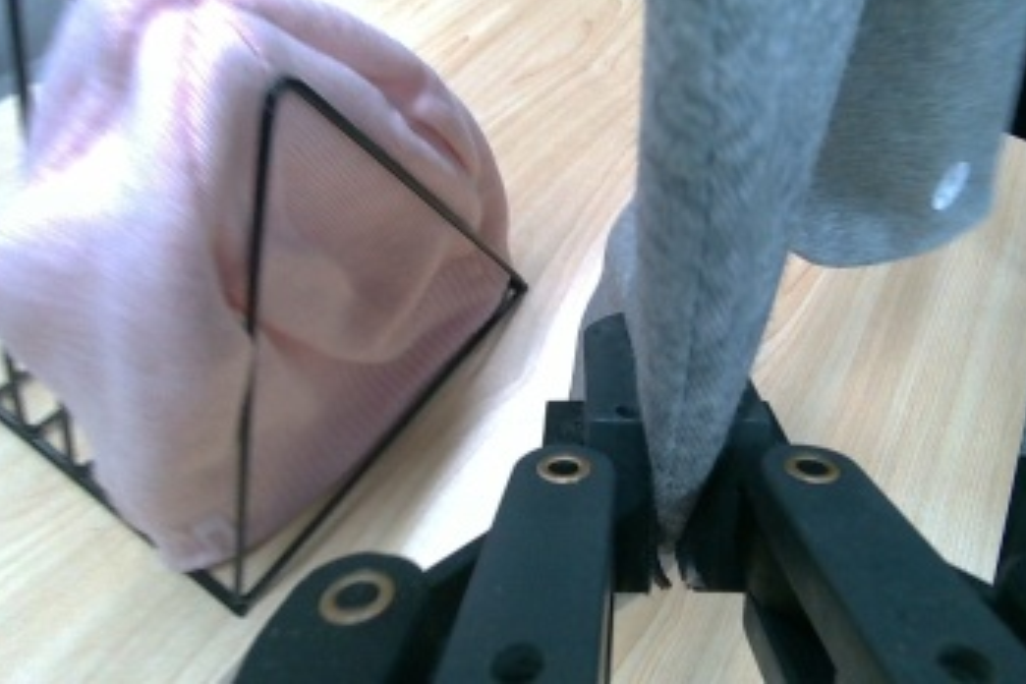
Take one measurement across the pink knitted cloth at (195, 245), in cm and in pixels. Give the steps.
Real size: about 13.1 cm
Edges: (54, 387), (396, 45)
Size in the image = sqrt((396 - 54)^2 + (387 - 45)^2) = 484 px
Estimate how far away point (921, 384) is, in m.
0.332
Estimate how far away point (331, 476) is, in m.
0.271
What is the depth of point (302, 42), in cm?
15.5
